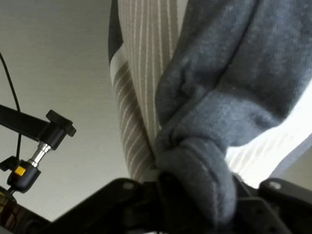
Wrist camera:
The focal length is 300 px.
the spot at pixel (175, 214) distance from viewpoint: 9.6 cm
camera depth of the spot at pixel (60, 123): 34.9 cm
the spot at pixel (1, 217) range from camera: 28.5 cm
viewer distance to the spot at pixel (193, 176): 10.9 cm
the spot at pixel (54, 65) farther than the spot at pixel (122, 178) by: 77.0 cm
the spot at pixel (49, 127) camera distance: 34.7 cm
